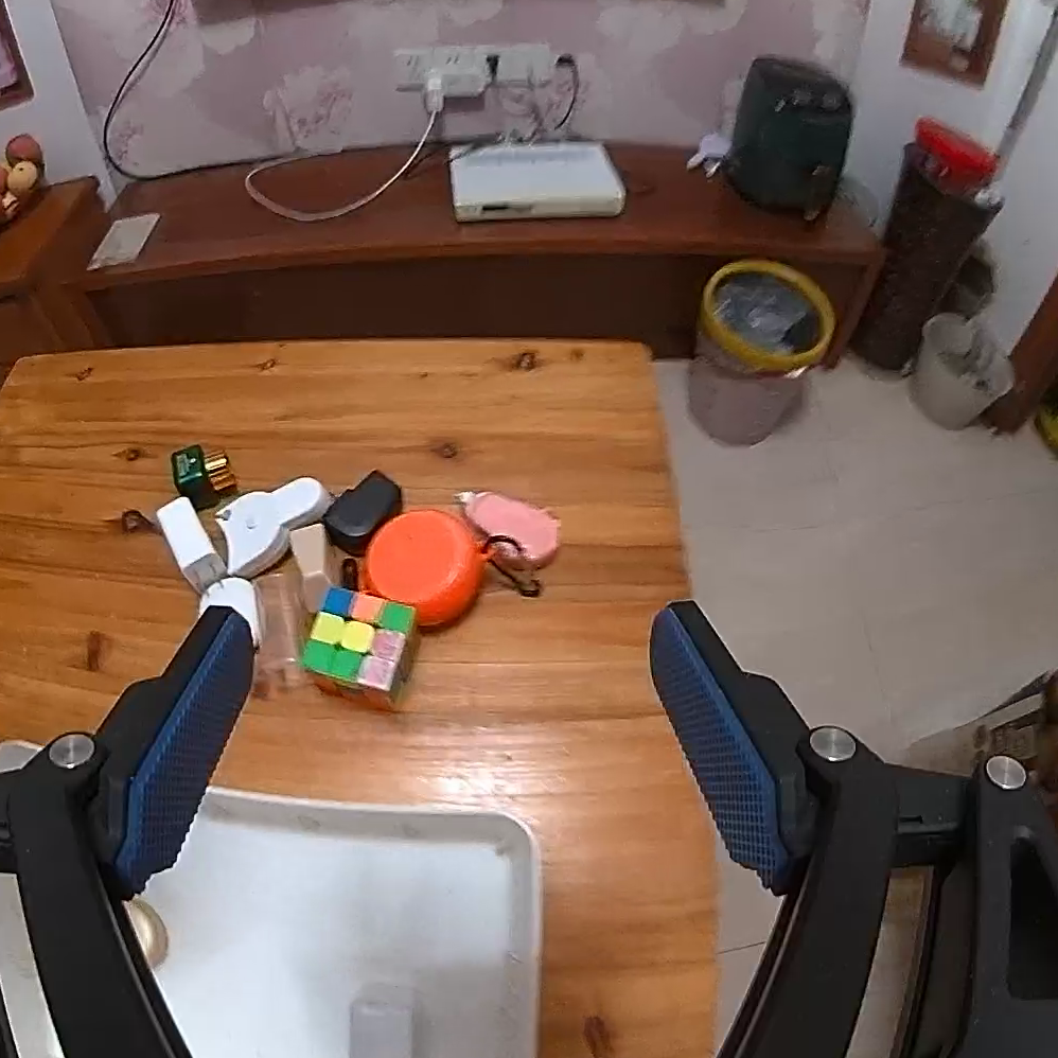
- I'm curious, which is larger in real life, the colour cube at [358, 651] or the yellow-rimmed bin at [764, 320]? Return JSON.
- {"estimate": "yellow-rimmed bin"}
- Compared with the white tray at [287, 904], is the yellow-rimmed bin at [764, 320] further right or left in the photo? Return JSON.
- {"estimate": "right"}
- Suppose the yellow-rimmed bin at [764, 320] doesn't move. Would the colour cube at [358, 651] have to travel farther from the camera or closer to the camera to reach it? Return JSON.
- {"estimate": "farther"}
